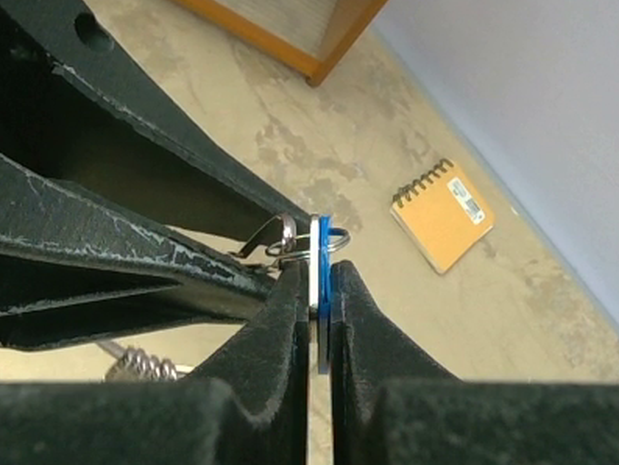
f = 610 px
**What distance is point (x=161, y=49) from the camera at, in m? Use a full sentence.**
Measured from the camera, point (x=161, y=49) is 0.534 m away.

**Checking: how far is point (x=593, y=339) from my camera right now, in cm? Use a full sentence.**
Along the camera's viewing axis, point (x=593, y=339) is 64.0 cm out.

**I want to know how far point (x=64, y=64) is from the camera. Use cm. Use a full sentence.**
Point (x=64, y=64) lies at roughly 12.6 cm from the camera.

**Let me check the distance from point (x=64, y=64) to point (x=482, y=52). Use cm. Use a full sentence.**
As the crow flies, point (x=64, y=64) to point (x=482, y=52) is 57.7 cm.

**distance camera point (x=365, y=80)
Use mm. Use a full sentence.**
In camera coordinates, point (x=365, y=80) has a depth of 632 mm.

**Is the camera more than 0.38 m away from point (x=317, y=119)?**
yes

